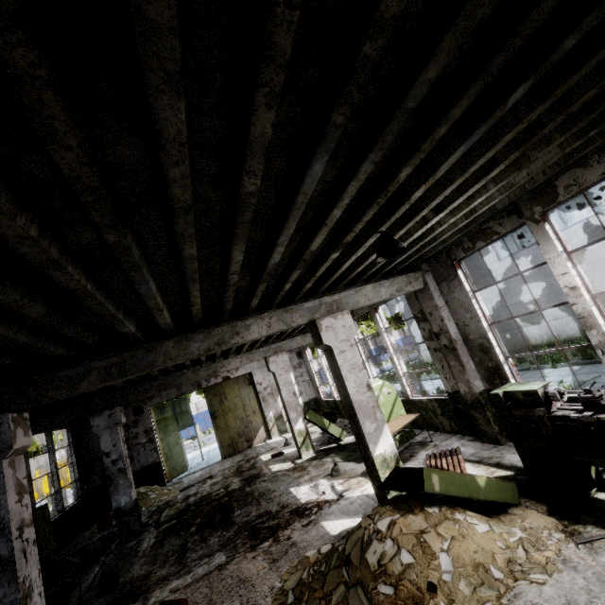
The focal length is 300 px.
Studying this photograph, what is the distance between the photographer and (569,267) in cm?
497

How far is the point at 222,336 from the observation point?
578cm

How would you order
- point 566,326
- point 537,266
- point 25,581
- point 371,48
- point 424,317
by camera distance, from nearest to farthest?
point 371,48, point 25,581, point 537,266, point 424,317, point 566,326

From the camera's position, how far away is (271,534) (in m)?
6.51

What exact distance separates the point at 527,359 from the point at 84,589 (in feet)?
58.4

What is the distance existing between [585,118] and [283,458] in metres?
12.7

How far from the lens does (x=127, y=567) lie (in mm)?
7426

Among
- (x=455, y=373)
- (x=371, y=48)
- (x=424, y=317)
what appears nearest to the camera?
(x=371, y=48)

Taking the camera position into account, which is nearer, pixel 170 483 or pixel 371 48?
pixel 371 48

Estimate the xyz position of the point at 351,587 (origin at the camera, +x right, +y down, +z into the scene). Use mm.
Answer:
(637, 3728, 3957)

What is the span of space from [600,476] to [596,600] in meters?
2.21

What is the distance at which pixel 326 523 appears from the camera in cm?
617

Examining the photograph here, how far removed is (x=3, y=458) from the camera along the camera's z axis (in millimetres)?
4348

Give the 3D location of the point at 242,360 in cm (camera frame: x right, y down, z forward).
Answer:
(-231, 223, 1162)

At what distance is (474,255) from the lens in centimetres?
1748

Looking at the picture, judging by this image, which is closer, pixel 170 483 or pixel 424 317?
pixel 424 317

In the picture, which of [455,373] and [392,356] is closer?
[455,373]

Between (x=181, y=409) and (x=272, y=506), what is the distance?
1159 centimetres

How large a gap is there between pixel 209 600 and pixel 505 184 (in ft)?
26.9

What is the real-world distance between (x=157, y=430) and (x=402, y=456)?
1299 centimetres

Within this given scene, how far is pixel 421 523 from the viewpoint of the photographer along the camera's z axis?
4.16m

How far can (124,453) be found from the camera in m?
9.77

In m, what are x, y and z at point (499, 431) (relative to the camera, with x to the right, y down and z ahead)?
(4.44, 2.91, 6.82)
